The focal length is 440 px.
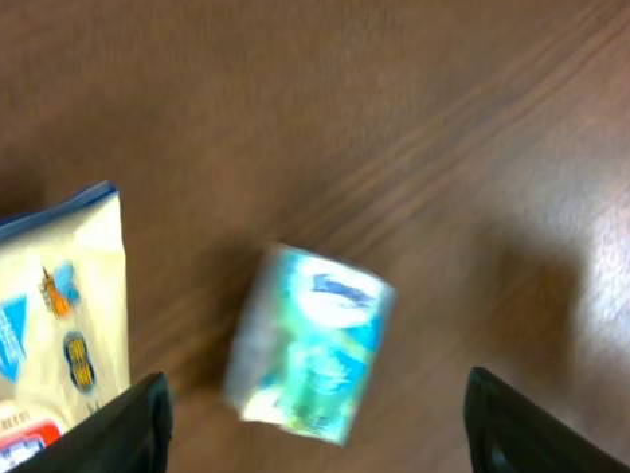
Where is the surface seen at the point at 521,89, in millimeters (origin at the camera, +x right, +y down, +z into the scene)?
(115, -81, 239)

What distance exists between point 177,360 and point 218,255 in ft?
0.17

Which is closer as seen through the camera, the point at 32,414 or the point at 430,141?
the point at 32,414

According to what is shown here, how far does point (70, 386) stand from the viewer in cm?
15.3

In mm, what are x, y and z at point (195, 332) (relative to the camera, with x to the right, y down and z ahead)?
(-56, 45, 203)

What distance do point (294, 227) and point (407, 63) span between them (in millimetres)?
105

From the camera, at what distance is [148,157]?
20.3 centimetres

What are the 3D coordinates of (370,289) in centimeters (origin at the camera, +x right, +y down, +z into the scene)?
(2.4, 2.3, 19.0)

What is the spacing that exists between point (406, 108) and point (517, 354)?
0.14 metres

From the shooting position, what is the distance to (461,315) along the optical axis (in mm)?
227

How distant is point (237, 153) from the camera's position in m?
0.21

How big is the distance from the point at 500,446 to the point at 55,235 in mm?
148

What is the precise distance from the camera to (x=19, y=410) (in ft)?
0.50

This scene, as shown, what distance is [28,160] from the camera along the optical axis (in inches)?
7.64

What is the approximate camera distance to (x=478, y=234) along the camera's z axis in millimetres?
230

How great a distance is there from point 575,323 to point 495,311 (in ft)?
0.17

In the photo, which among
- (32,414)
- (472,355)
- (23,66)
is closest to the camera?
(32,414)

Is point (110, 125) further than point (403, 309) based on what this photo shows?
No

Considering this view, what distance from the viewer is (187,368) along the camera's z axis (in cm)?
20.2

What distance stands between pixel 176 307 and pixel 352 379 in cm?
8.6

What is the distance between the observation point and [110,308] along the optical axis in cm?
15.4

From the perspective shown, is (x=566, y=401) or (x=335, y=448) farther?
(x=566, y=401)

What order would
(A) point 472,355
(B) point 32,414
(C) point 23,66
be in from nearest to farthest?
(B) point 32,414 < (C) point 23,66 < (A) point 472,355
